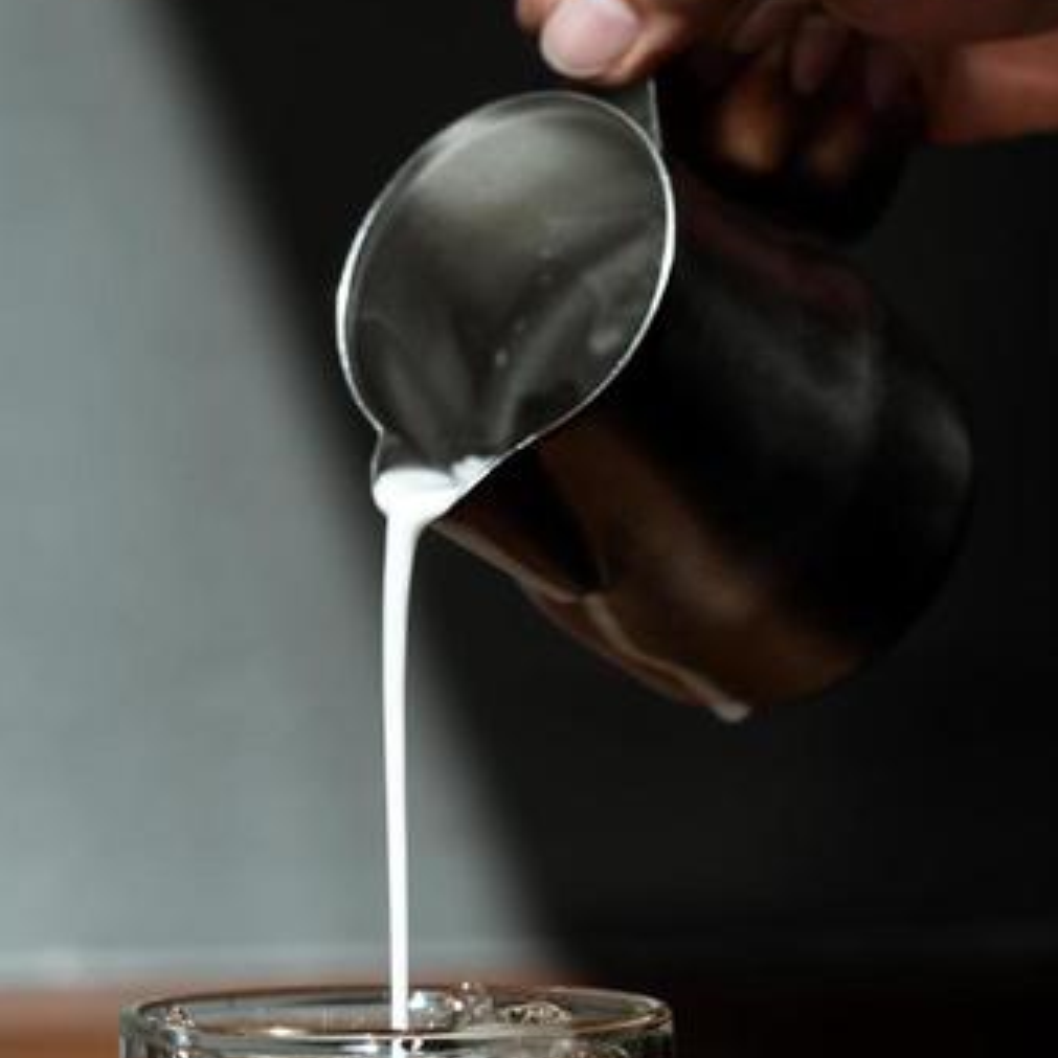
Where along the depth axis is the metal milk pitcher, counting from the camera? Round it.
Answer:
80 centimetres
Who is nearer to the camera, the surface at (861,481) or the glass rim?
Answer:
The glass rim
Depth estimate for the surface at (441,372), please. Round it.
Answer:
83 centimetres
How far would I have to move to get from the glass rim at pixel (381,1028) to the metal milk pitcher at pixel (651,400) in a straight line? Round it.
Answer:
12 centimetres
